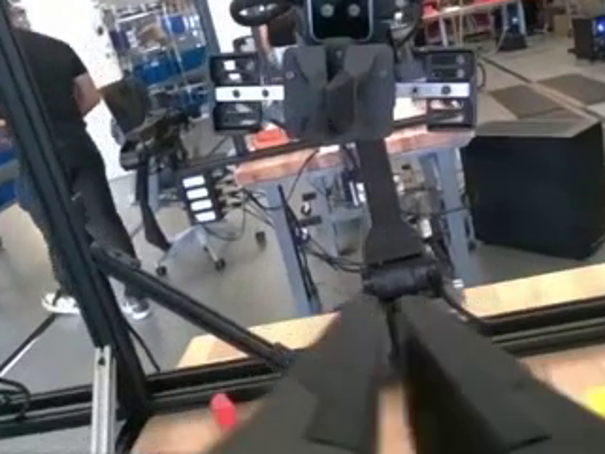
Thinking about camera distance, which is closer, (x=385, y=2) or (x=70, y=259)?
(x=385, y=2)

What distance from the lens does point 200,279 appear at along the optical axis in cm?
328.2

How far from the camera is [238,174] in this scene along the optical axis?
2035mm

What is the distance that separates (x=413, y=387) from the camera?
0.096 metres

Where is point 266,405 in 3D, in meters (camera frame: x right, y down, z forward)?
(-0.004, 0.019, 0.066)

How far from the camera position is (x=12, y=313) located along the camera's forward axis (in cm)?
364.7

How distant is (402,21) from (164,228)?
358.1 centimetres

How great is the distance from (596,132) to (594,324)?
2.004 m

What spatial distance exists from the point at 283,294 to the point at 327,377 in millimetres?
2790

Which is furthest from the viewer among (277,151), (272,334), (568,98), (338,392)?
(568,98)

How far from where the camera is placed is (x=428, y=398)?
0.086 meters

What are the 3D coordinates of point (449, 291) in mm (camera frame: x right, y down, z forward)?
(189, 82, 771)

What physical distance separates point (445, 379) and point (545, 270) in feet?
8.547

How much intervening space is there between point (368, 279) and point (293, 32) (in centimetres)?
33.3

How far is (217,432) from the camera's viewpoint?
0.719 m

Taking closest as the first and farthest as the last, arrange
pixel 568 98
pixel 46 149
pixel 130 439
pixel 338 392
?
pixel 338 392 → pixel 46 149 → pixel 130 439 → pixel 568 98

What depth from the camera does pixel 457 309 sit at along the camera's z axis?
76.6cm

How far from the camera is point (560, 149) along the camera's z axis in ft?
7.758

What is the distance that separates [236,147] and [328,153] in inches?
14.43

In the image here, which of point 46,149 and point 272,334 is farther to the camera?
point 272,334

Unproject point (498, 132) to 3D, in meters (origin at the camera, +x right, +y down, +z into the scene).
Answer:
(0.864, -0.415, 2.613)

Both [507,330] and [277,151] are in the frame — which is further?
[277,151]

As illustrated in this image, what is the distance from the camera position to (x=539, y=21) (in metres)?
6.044
